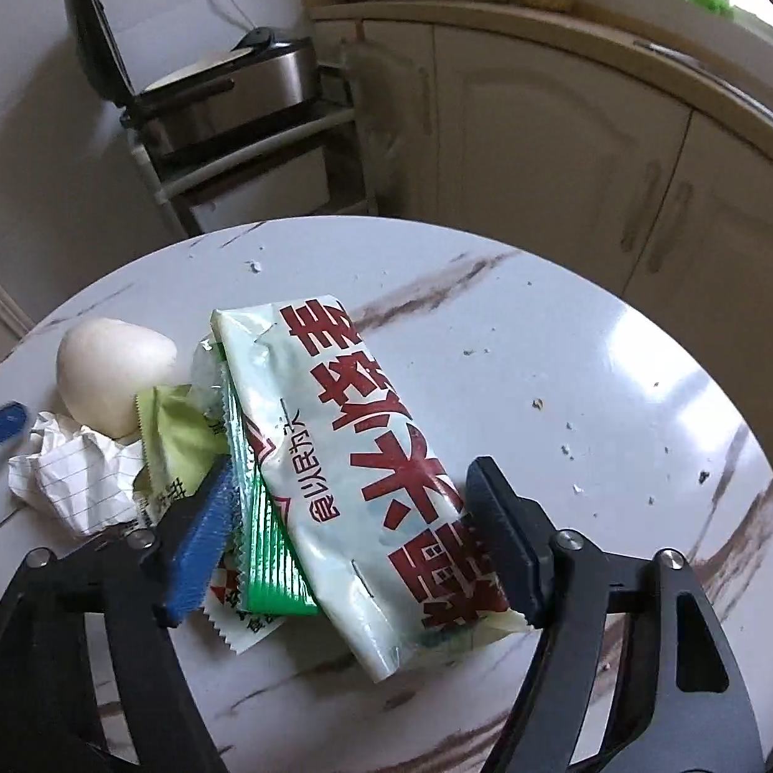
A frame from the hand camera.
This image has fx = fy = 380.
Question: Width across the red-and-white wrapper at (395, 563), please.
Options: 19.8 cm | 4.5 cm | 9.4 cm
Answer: 4.5 cm

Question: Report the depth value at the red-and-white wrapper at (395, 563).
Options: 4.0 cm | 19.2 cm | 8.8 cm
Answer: 8.8 cm

